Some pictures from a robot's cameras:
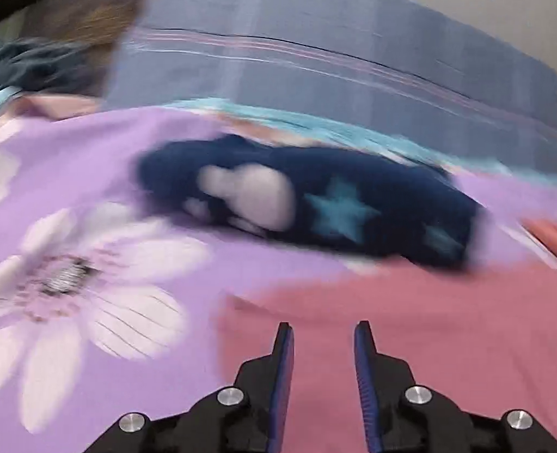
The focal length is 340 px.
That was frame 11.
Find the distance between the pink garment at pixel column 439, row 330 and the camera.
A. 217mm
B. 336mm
A.
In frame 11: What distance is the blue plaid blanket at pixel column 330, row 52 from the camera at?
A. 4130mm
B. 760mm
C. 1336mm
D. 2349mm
B.
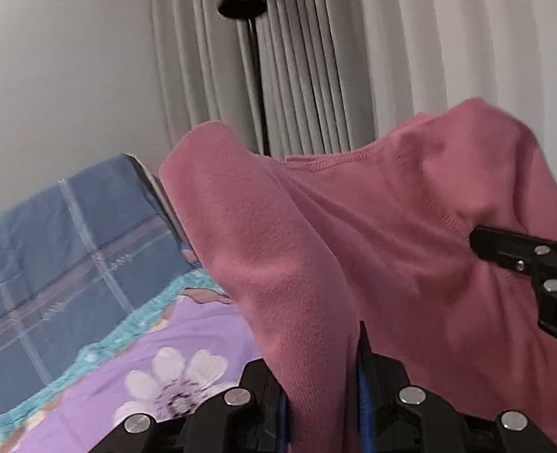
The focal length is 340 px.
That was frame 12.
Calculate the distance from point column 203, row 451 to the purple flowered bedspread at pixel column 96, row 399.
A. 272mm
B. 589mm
B.
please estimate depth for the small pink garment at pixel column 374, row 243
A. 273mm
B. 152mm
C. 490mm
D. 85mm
B.
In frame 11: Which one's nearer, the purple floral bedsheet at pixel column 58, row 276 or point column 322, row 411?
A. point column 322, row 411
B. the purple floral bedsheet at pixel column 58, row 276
A.
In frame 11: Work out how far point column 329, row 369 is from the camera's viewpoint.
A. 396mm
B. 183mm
B.
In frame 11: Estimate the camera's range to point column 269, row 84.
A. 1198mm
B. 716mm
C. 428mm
B.
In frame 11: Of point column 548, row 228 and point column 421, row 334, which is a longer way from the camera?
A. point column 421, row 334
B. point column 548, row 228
B.
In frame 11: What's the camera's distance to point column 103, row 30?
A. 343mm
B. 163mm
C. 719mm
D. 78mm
C.
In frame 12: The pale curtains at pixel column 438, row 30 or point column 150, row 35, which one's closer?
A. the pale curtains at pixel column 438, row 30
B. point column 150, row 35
A.
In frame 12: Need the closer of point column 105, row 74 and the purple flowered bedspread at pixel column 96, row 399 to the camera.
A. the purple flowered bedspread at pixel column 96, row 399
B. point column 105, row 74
A.
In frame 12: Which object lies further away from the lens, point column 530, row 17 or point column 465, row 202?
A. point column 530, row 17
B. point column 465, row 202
A.
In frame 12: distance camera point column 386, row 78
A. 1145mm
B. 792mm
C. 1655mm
B.
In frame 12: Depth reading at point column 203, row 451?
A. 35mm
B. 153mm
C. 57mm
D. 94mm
C.
